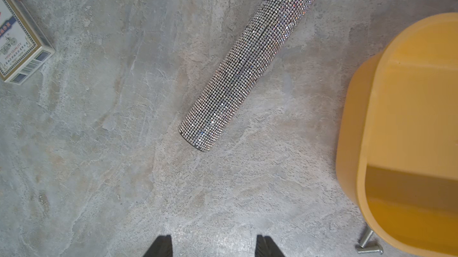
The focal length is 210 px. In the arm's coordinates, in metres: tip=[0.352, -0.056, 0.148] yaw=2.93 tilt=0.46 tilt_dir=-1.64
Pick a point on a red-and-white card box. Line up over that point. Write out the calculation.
Red-and-white card box: pixel (6, 30)
Going straight down, the gripper lands at: (224, 169)
Gap right in the image: about -0.232 m
Gap up in the image: about 0.140 m
Image right, in the arm's axes = (cos(yaw), sin(yaw)) = (cos(2.93), sin(2.93)) = (-0.978, 0.210)
Image up, in the arm's axes = (-sin(yaw), cos(yaw)) = (-0.210, -0.978)
Move = gap right * image right + gap up * image up = -0.232 * (-0.978, 0.210) + 0.140 * (-0.210, -0.978) = (0.197, -0.186) m
Goal = tip + move = (0.352, -0.056) + (0.197, -0.186) = (0.549, -0.242) m
Distance to move = sqrt(0.197^2 + (-0.186)^2) = 0.271 m
Lined up before the move (within 0.02 m)? 0.271 >= 0.02, so no
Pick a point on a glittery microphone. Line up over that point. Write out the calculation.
Glittery microphone: pixel (248, 53)
Going straight down, the gripper lands at: (224, 169)
Gap right in the image: about 0.023 m
Gap up in the image: about 0.105 m
Image right, in the arm's axes = (cos(yaw), sin(yaw)) = (cos(2.93), sin(2.93)) = (-0.978, 0.210)
Image up, in the arm's axes = (-sin(yaw), cos(yaw)) = (-0.210, -0.978)
Move = gap right * image right + gap up * image up = 0.023 * (-0.978, 0.210) + 0.105 * (-0.210, -0.978) = (-0.045, -0.098) m
Goal = tip + move = (0.352, -0.056) + (-0.045, -0.098) = (0.307, -0.154) m
Distance to move = sqrt((-0.045)^2 + (-0.098)^2) = 0.108 m
Lined up before the move (within 0.02 m)? 0.108 >= 0.02, so no
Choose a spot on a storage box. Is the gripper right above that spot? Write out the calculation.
Storage box: pixel (415, 30)
Going straight down, the gripper lands at: (224, 169)
Gap right in the image: about 0.135 m
Gap up in the image: about 0.109 m
Image right, in the arm's axes = (cos(yaw), sin(yaw)) = (cos(2.93), sin(2.93)) = (-0.978, 0.210)
Image up, in the arm's axes = (-sin(yaw), cos(yaw)) = (-0.210, -0.978)
Move = gap right * image right + gap up * image up = 0.135 * (-0.978, 0.210) + 0.109 * (-0.210, -0.978) = (-0.155, -0.078) m
Goal = tip + move = (0.352, -0.056) + (-0.155, -0.078) = (0.197, -0.134) m
Distance to move = sqrt((-0.155)^2 + (-0.078)^2) = 0.174 m
Lined up (within 0.02 m)? 0.174 >= 0.02, so no
